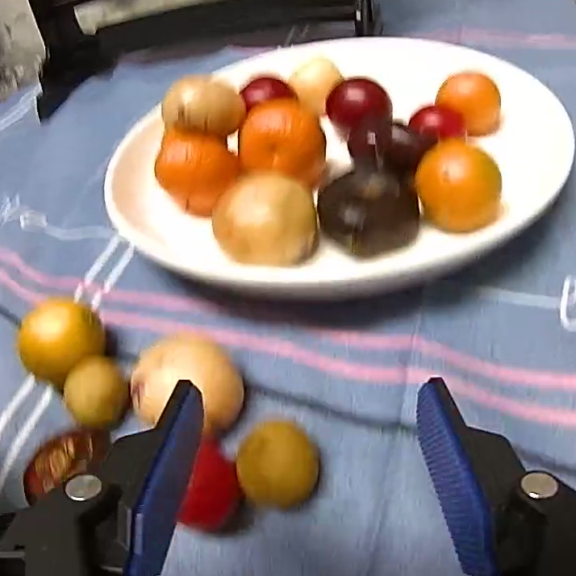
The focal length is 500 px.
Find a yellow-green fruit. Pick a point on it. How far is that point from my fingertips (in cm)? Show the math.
Where the fingertips would meet: pixel (316, 401), depth ~ 12.9 cm
Yellow-green fruit: pixel (276, 457), depth ~ 13.9 cm
Ahead = object depth - fingertip depth = 13.9 - 12.9 = 1.0 cm
Right of the fingertips ~ -1.2 cm
Down from the fingertips ~ 2.0 cm
Distance = sqrt(ahead**2 + right**2 + down**2) = sqrt(1.0**2 + (-1.2)**2 + 2.0**2) = 2.5 cm
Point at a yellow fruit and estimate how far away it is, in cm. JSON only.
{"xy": [60, 333], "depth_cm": 18.1}
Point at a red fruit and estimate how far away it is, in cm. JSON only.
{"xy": [213, 497], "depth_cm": 13.4}
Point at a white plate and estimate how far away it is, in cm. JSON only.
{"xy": [531, 147], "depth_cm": 23.9}
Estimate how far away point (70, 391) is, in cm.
17.3
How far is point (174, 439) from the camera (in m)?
0.09
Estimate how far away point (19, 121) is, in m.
0.46
